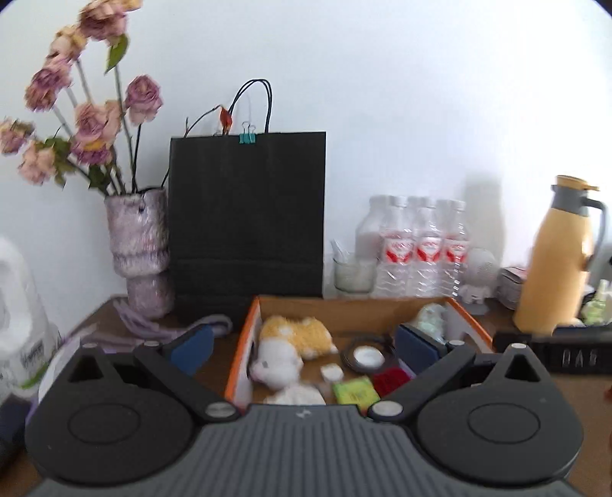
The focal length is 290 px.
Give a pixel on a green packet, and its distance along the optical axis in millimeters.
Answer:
(356, 390), 316 millimeters

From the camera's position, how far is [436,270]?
523 mm

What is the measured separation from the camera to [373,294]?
0.537m

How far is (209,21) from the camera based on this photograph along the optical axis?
0.397m

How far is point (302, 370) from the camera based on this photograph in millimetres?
376

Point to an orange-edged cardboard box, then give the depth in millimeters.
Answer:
(356, 302), 450 millimeters

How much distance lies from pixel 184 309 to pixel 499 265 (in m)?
0.692

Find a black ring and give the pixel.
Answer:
(368, 356)

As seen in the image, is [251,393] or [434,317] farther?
[434,317]

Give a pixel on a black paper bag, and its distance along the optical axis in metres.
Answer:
[247,214], 0.434 metres

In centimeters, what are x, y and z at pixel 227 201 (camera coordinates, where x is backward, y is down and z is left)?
(-42.9, -8.7, 13.1)

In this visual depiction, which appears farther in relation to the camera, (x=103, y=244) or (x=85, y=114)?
(x=103, y=244)

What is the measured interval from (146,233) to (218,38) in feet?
1.317

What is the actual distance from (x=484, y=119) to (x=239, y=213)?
54.2 cm

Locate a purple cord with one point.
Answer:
[153, 325]

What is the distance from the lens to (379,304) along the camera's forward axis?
45.3cm

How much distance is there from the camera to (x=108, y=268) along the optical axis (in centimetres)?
53.7

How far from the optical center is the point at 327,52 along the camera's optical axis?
0.440 metres

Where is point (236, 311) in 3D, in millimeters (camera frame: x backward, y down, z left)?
(-473, 93, 126)

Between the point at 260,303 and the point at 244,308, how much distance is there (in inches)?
1.76

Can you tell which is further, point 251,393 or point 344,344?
point 344,344

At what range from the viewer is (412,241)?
505 mm
